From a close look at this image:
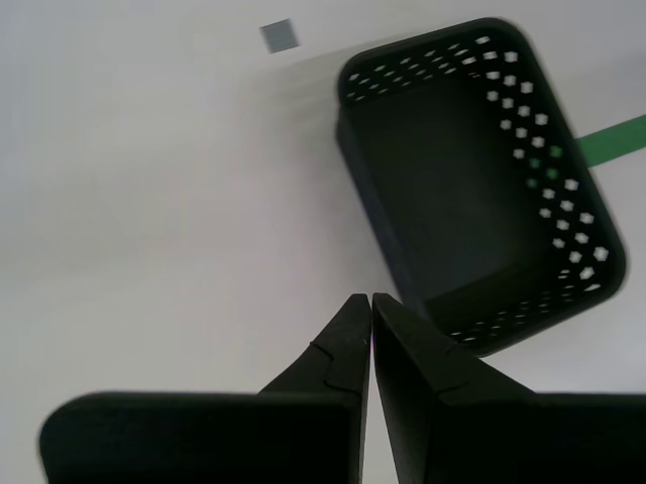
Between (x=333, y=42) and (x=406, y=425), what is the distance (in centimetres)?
29.4

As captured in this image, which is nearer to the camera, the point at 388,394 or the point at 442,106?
the point at 388,394

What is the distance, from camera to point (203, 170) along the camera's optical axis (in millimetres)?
271

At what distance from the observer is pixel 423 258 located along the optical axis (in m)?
0.28

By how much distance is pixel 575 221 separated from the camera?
0.865 feet

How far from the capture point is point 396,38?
1.005ft

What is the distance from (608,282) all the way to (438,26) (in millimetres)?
226

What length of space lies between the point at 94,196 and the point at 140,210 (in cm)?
3.1

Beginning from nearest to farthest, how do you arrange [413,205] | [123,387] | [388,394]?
[388,394]
[123,387]
[413,205]

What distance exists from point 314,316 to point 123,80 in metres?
0.21

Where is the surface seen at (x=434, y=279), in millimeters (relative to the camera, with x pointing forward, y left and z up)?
(279, -73, -24)

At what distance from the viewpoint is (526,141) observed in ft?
0.92

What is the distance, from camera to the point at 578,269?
0.27 meters

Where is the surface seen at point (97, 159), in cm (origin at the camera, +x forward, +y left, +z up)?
(26.2, 15.5, 5.7)

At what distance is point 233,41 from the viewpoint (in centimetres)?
29.0

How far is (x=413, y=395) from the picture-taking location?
68 mm

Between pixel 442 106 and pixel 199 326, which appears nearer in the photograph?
pixel 199 326

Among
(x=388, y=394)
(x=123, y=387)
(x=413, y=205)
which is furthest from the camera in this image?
(x=413, y=205)

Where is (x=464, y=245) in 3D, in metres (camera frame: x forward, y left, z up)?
(0.285, -0.096, 0.000)

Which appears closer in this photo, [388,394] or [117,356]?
[388,394]

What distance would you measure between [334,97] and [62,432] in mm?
288

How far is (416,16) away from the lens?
312mm

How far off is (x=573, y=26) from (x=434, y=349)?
37.3cm
